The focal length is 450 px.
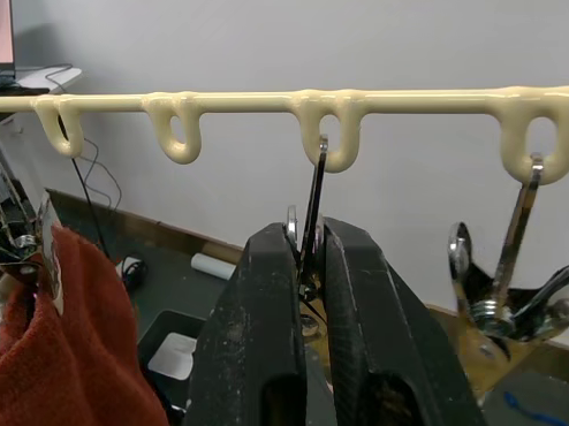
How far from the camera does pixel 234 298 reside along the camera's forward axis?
0.245 feet

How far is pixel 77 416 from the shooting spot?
16.4 centimetres

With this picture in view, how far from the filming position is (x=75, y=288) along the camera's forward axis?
0.605ft

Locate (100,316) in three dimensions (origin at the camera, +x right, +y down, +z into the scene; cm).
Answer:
(-8.3, 4.6, 20.1)

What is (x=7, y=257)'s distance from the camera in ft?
0.562

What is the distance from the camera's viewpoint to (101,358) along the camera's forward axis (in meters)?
0.184

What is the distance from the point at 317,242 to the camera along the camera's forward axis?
0.097m

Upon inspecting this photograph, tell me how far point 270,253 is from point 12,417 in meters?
0.120

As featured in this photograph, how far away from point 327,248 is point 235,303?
26 mm

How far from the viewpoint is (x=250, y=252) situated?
8.5 centimetres

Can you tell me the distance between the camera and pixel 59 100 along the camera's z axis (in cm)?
13.2

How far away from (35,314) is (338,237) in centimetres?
12.5

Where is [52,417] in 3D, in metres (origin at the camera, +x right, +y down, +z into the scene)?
(-0.080, 0.070, 0.154)
